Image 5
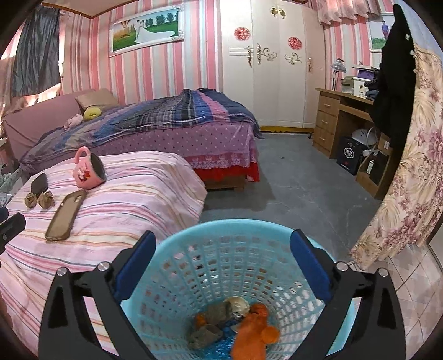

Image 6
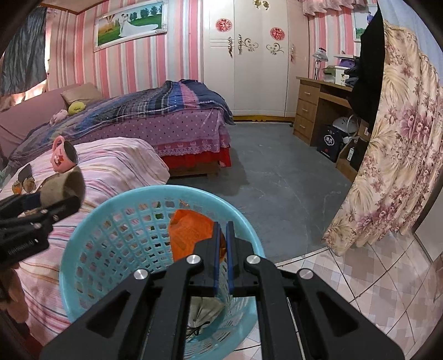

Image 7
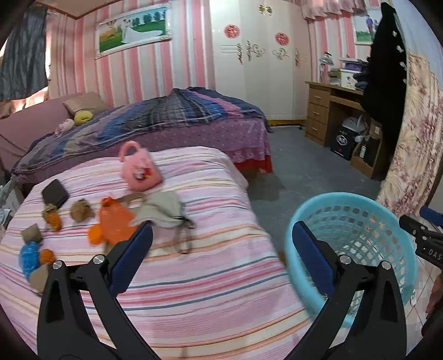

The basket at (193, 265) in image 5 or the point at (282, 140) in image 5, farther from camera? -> the point at (282, 140) in image 5
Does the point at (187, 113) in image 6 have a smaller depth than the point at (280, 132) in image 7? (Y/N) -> Y
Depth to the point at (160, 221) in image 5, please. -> 29.3 cm
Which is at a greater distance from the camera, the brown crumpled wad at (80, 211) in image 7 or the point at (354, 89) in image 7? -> the point at (354, 89) in image 7
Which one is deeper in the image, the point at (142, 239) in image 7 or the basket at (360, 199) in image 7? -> the basket at (360, 199) in image 7
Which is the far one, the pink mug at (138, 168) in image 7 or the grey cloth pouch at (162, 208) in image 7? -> the pink mug
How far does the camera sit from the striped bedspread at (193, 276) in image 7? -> 17.2 cm
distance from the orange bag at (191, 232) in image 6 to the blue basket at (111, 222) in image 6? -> 14.9 cm
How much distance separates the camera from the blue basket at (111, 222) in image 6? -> 22.2 cm
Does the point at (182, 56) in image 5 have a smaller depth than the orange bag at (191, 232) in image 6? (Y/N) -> N
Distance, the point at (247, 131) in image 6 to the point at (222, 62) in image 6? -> 100.6 cm
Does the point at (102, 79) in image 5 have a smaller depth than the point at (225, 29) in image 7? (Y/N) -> N
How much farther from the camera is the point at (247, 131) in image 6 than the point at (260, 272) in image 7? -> 179.1 cm
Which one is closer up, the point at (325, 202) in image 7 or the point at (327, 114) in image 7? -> the point at (325, 202) in image 7
